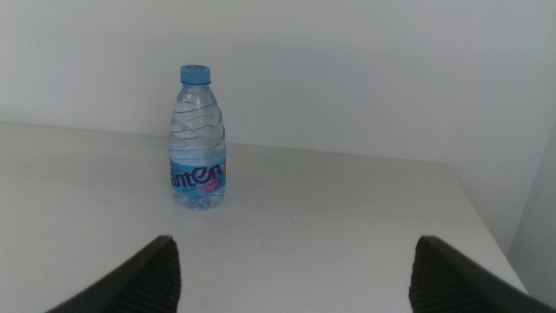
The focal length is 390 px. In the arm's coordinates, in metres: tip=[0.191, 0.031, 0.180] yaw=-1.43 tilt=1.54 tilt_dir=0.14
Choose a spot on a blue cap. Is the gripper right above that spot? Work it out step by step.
Blue cap: pixel (195, 73)
Where the gripper would land: below the image
Error right in the image: about -0.097 m
Error up in the image: about 0.334 m
Image right, in the arm's axes = (cos(yaw), sin(yaw)) = (cos(-1.43), sin(-1.43)) = (0.140, -0.990)
Image up, in the arm's axes = (-sin(yaw), cos(yaw)) = (0.990, 0.140)
Move = error right * image right + error up * image up = -0.097 * (0.140, -0.990) + 0.334 * (0.990, 0.140) = (0.317, 0.143) m
New position = tip + move = (0.191, 0.031) + (0.317, 0.143) = (0.508, 0.174) m
Length of the move = sqrt(0.317^2 + 0.143^2) = 0.348 m
Lined up (within 0.02 m)? 0.348 >= 0.02, so no
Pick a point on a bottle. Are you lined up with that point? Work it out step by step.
Bottle: pixel (197, 133)
Where the gripper would land: below the image
Error right in the image: about -0.095 m
Error up in the image: about 0.323 m
Image right, in the arm's axes = (cos(yaw), sin(yaw)) = (cos(-1.43), sin(-1.43)) = (0.140, -0.990)
Image up, in the arm's axes = (-sin(yaw), cos(yaw)) = (0.990, 0.140)
Move = error right * image right + error up * image up = -0.095 * (0.140, -0.990) + 0.323 * (0.990, 0.140) = (0.306, 0.139) m
New position = tip + move = (0.191, 0.031) + (0.306, 0.139) = (0.497, 0.170) m
Length of the move = sqrt(0.306^2 + 0.139^2) = 0.336 m
Lined up (within 0.02 m)? 0.336 >= 0.02, so no
